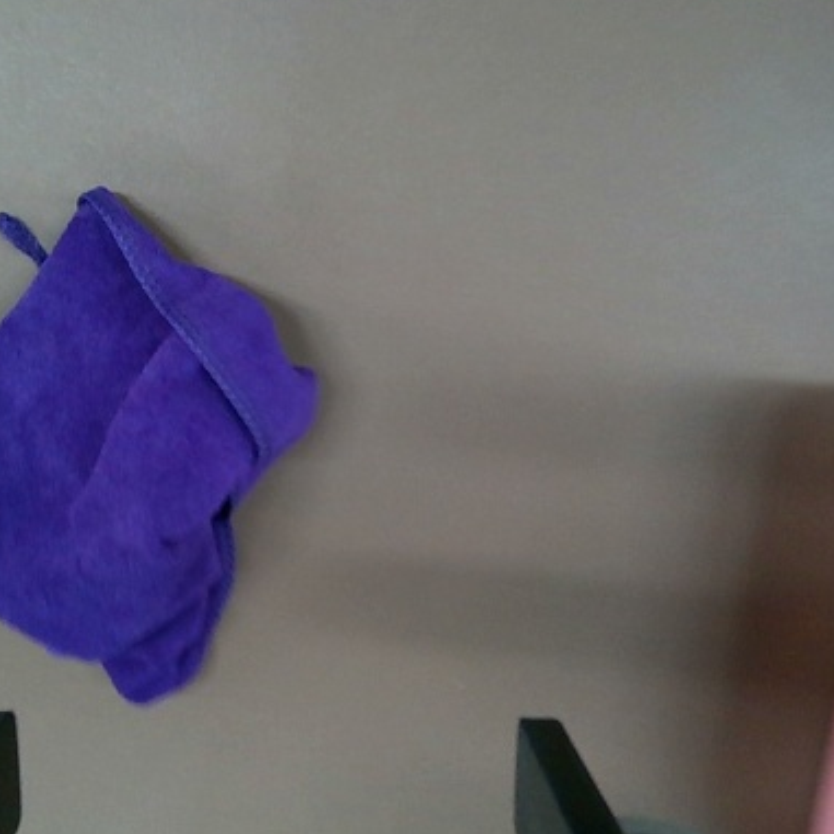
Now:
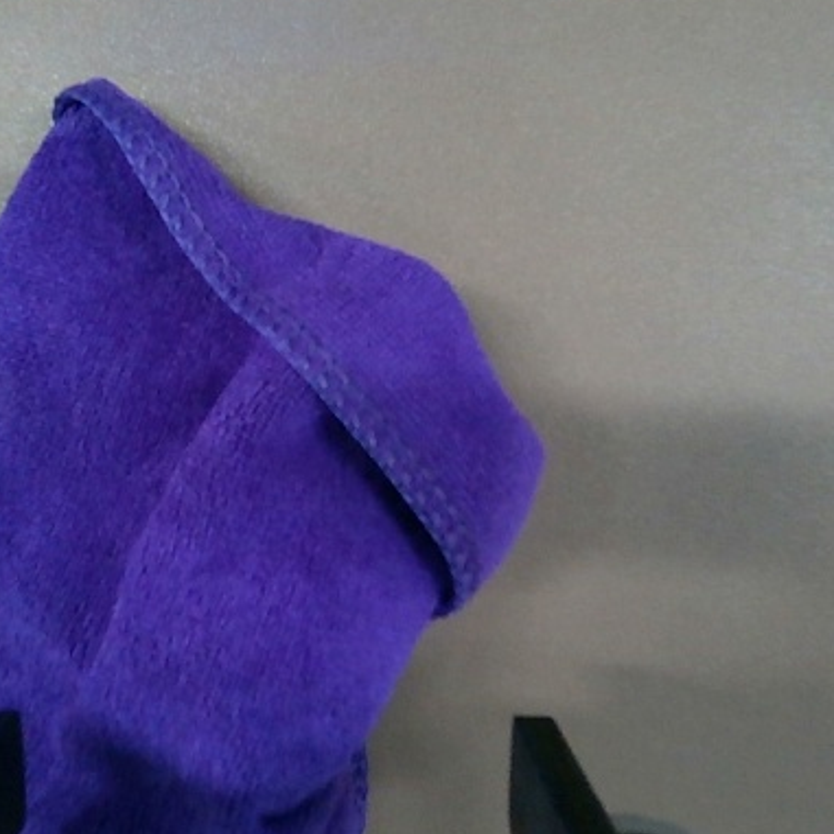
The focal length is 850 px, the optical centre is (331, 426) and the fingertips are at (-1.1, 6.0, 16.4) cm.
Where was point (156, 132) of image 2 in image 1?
[128, 222]
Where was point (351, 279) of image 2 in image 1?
[216, 302]
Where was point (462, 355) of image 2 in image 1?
[265, 340]
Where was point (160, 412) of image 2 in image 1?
[127, 359]
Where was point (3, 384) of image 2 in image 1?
[50, 341]
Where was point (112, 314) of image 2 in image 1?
[105, 309]
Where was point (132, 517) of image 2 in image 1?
[111, 410]
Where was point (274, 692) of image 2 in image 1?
[170, 487]
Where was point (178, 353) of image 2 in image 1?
[137, 330]
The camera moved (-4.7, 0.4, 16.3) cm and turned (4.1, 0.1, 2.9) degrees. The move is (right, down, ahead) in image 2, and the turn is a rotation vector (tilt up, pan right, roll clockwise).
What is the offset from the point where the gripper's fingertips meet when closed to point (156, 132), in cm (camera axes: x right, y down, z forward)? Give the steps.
In image 1: (128, 222)
Lens distortion: small
Without the rotation = (128, 222) rotated by (-4.1, -0.1, -2.9) degrees = (121, 296)
Disparity in y = 296 - 132 = 164 px
Pixels from centre = 296 - 426 = -130 px
Depth = (focal length * move down - pixels from centre * move ahead) / disparity = (850 * 0.4 - (-130) * 16.3) / 164 = (340 - (-2119)) / 164 = 2459 / 164 = 15.0 cm
Right of the camera = (x - centre x) * depth / focal length = (156 - 331) * 15.0 / 850 = -3.1 cm
Down from the camera = (y - centre y) * depth / focal length = (132 - 426) * 15.0 / 850 = -5.2 cm
Offset = (right, down, depth) - fingertips = (-3.1, -5.2, 15.0) - (-1.1, 6.0, 16.4) = (-2.0, -11.2, -1.4) cm
Would the fingertips close on that exact spot? no
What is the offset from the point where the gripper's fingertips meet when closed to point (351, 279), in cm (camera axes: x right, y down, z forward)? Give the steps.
In image 1: (216, 302)
Lens distortion: small
Without the rotation = (216, 302) rotated by (-4.1, -0.1, -2.9) degrees = (211, 369)
Disparity in x = 211 - 351 = -140 px
Pixels from centre = 211 - 331 = -120 px
Depth = (focal length * move right - pixels from centre * move ahead) / disparity = (850 * (-4.7) - (-120) * 16.3) / (-140) = (-3995 - (-1956)) / (-140) = -2039 / (-140) = 14.6 cm
Right of the camera = (x - centre x) * depth / focal length = (351 - 331) * 14.6 / 850 = 0.3 cm
Down from the camera = (y - centre y) * depth / focal length = (279 - 426) * 14.6 / 850 = -2.5 cm
Offset = (right, down, depth) - fingertips = (0.3, -2.5, 14.6) - (-1.1, 6.0, 16.4) = (1.4, -8.5, -1.8) cm
Would the fingertips close on that exact spot? no
